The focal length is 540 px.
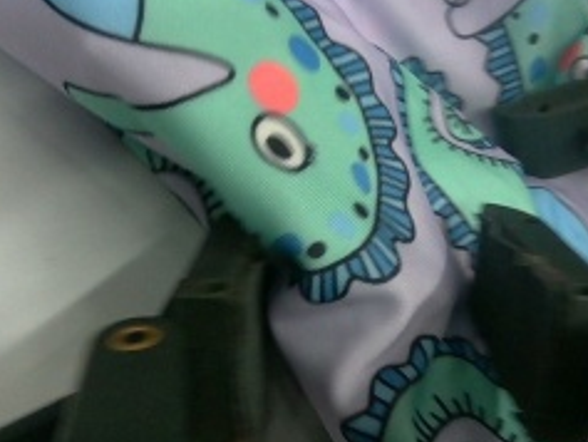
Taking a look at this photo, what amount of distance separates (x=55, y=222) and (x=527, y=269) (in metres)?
0.080

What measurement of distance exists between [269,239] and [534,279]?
0.119 feet

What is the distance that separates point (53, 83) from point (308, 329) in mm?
50

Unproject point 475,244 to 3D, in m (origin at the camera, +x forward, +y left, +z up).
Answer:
(0.088, -0.030, -0.004)

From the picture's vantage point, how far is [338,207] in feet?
0.258

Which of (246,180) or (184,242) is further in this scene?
(184,242)

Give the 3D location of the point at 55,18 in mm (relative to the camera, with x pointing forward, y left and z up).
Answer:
(72, 31, 26)

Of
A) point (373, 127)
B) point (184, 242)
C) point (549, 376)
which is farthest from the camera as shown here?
point (184, 242)

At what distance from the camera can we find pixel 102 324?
0.314 feet

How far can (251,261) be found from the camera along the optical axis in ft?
0.253

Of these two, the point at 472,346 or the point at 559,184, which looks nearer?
the point at 472,346

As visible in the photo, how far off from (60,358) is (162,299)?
2.0 centimetres

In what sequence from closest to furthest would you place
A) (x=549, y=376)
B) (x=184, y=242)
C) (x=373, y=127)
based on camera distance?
1. (x=549, y=376)
2. (x=373, y=127)
3. (x=184, y=242)

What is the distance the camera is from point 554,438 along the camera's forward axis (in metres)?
0.068

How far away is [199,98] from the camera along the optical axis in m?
0.083

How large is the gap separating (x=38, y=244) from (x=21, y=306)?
0.011m

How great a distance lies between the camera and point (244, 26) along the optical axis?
0.088 m

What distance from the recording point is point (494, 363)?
78mm

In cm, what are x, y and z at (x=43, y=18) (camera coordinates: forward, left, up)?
(7.2, 3.2, 2.6)

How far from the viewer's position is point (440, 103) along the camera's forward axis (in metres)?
0.104

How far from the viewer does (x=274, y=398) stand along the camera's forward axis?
94 millimetres

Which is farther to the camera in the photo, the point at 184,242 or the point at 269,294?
the point at 184,242
